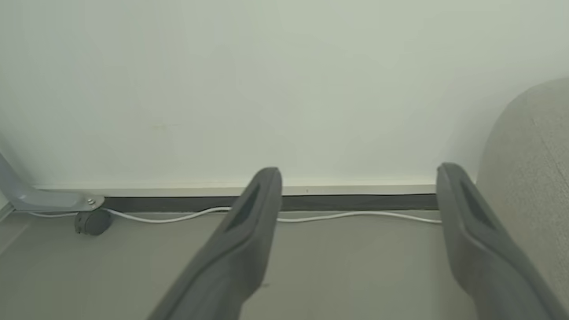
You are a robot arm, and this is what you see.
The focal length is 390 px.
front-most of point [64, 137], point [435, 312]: point [435, 312]
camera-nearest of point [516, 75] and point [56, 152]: point [516, 75]
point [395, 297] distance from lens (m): 0.618
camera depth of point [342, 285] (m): 0.663
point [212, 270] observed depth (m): 0.081
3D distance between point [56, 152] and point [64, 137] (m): 0.060
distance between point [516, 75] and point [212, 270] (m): 0.611
